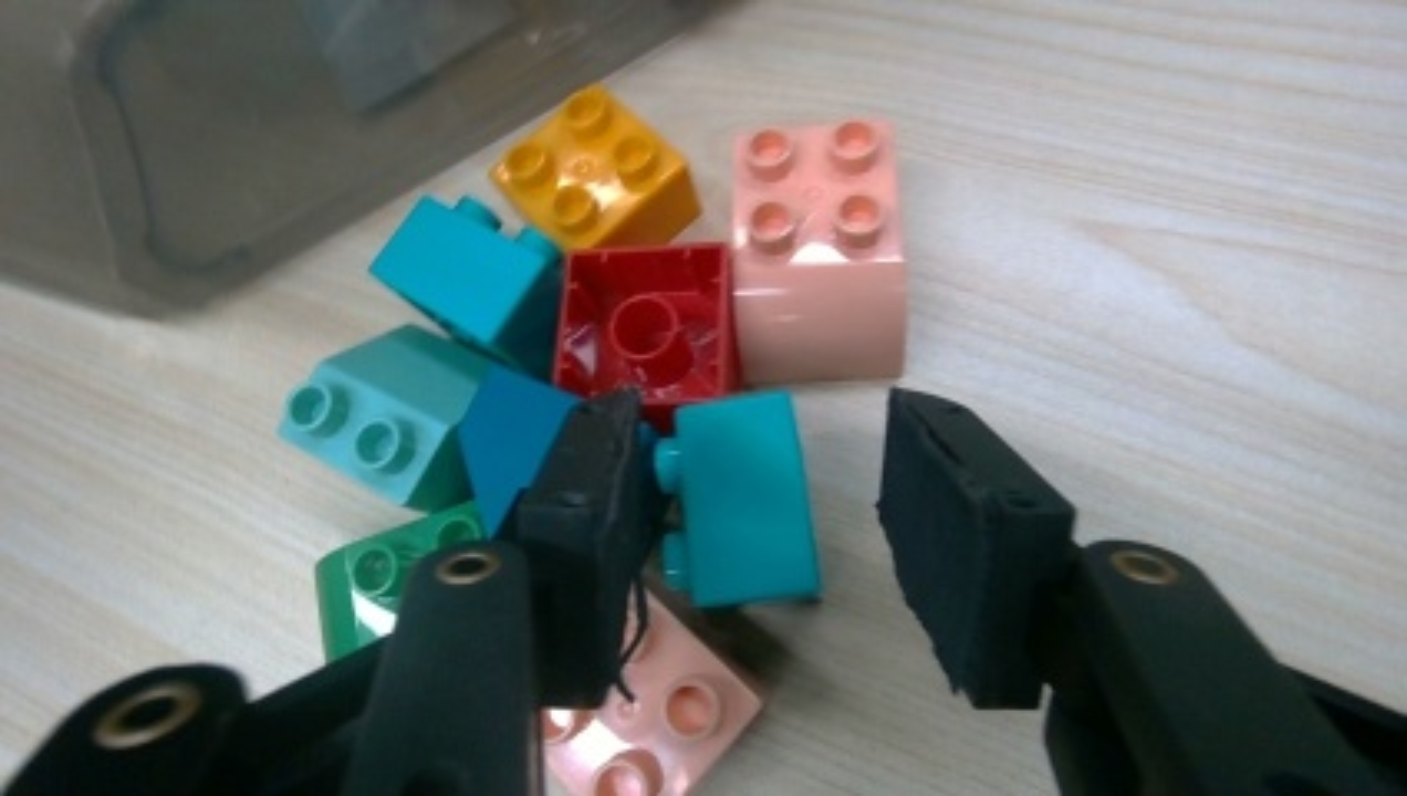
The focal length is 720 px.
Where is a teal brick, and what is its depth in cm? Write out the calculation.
Position in the image: (741, 495)
Edge pixels: (720, 401), (745, 601)
Size in the image = sqrt((745 - 720)^2 + (601 - 401)^2) = 202 px
Actual size: about 3.1 cm
Distance from the camera = focal length * actual size / size in the image = 720 * 3.1 / 202 = 11.0 cm
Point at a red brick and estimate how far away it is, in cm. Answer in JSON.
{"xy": [645, 333], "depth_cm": 13.9}
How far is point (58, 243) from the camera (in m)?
0.139
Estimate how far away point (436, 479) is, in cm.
12.9
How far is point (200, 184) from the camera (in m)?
0.143
